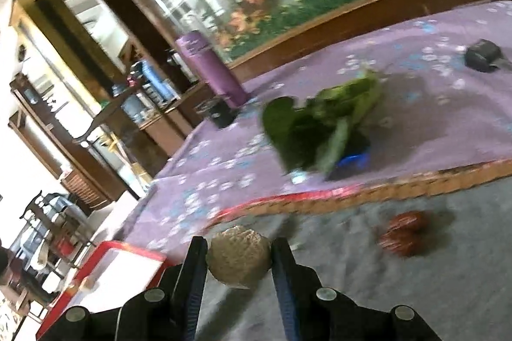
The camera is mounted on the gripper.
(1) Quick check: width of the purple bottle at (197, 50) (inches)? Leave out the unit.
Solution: 2.6
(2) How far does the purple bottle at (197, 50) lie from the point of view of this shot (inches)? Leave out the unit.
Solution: 22.5
